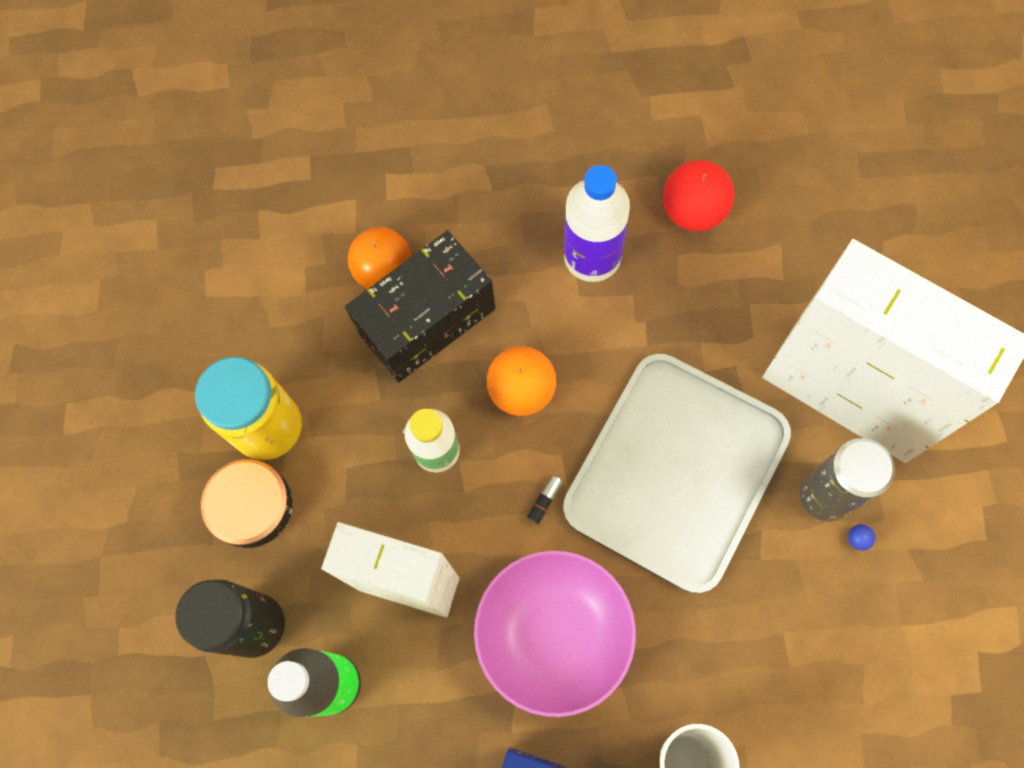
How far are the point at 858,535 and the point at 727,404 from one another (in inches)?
7.11

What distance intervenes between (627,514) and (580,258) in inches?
10.47

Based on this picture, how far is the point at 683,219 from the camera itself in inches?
41.62

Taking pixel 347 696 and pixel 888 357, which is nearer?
pixel 888 357

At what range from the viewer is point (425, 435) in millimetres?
935

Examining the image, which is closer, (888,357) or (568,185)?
(888,357)

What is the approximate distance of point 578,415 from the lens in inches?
40.98

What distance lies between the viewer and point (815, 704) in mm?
949

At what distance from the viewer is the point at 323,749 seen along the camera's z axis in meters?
0.95

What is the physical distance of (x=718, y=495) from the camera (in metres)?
1.01

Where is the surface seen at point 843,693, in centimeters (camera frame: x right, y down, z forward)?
(31.4, 29.3, 95.1)

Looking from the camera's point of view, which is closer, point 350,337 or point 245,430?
point 245,430

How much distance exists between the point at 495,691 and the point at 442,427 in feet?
0.85

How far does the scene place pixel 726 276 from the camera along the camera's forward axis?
1.08m

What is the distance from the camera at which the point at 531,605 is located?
981mm

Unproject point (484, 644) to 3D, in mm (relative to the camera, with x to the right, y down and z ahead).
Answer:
(-26, 245, 947)

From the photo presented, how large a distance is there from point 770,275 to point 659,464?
0.24 meters
